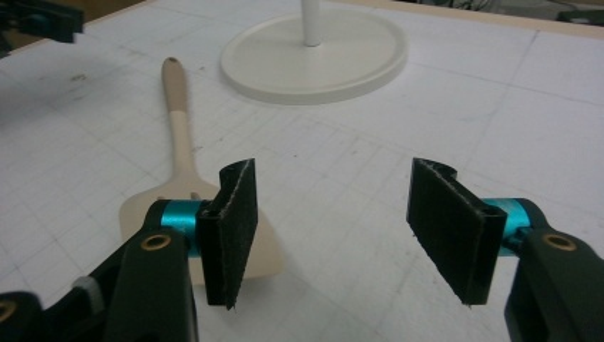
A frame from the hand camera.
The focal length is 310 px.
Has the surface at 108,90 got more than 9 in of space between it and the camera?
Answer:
yes
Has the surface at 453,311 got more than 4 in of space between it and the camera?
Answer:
yes
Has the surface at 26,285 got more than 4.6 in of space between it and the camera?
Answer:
yes
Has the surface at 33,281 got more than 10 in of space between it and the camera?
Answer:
no
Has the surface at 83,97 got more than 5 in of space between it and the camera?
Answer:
yes
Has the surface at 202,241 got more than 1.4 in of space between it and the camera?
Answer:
yes
